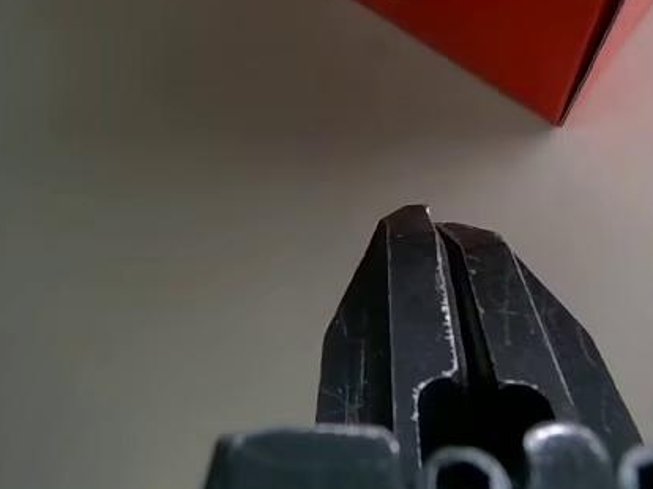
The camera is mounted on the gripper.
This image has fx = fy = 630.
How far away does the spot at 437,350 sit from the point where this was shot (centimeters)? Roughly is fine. about 6 cm
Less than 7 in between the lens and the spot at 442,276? yes
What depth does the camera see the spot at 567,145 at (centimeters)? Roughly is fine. about 15 cm
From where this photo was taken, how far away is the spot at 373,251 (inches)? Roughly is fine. about 3 in
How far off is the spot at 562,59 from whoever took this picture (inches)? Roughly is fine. about 5 in
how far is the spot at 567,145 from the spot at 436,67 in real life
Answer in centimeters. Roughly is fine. about 4 cm
